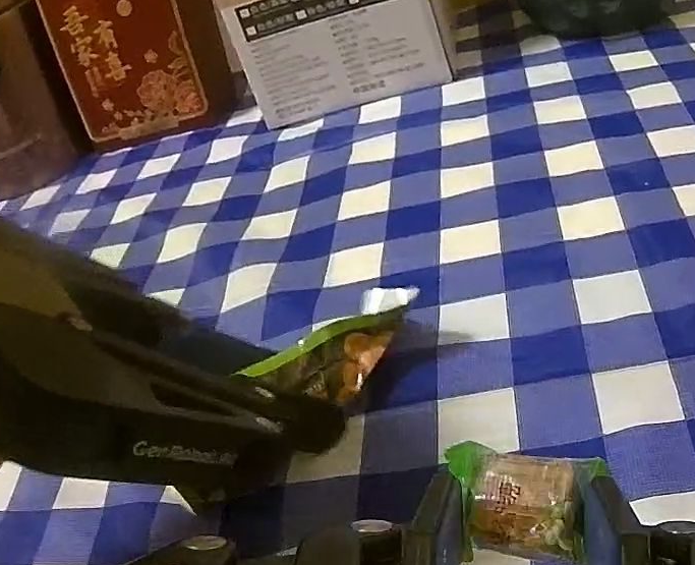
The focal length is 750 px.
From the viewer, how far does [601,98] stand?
0.407m

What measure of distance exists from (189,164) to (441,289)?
0.257 m

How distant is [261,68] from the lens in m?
0.490

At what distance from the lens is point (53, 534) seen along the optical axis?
10.83 inches

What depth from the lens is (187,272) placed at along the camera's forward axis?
0.396 meters

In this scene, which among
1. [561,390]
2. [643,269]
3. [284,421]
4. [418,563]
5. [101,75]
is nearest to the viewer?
[418,563]

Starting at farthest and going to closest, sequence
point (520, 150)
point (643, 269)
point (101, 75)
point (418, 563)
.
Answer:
point (101, 75) > point (520, 150) > point (643, 269) > point (418, 563)

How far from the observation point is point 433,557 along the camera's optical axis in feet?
0.324

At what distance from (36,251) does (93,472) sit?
0.098 meters

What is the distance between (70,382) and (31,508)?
164mm

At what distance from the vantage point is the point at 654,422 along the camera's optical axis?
0.225 m

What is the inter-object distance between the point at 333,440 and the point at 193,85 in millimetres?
356

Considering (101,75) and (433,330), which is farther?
(101,75)

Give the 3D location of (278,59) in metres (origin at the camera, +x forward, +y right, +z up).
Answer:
(0.484, -0.049, 0.144)

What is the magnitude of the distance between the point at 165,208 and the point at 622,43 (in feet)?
1.019

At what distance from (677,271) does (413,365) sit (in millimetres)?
109

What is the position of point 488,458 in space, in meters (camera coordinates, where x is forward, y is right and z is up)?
(0.147, 0.028, -0.035)

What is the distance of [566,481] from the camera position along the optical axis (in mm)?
136

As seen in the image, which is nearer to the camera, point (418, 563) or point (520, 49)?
point (418, 563)

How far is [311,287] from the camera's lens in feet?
1.141

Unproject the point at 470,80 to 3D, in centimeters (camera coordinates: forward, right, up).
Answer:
(47.4, 7.6, 13.0)

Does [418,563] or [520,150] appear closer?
[418,563]

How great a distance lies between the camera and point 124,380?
175 mm
